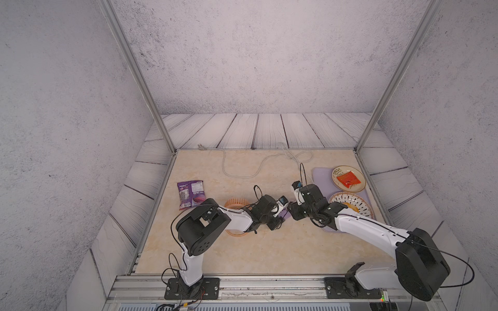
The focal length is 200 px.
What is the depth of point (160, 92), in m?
0.98
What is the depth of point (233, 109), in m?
1.06
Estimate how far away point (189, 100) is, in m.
1.02
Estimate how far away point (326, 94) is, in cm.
99.5
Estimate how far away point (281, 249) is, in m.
0.85
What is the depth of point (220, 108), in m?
1.06
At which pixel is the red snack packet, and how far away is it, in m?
(348, 179), 1.052 m
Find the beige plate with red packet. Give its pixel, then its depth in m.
(348, 178), 1.064 m
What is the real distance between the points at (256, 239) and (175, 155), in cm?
73.6
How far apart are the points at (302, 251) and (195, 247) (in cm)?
53.0
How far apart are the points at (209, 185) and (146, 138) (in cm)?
39.5
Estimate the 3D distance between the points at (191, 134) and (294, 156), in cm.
64.1
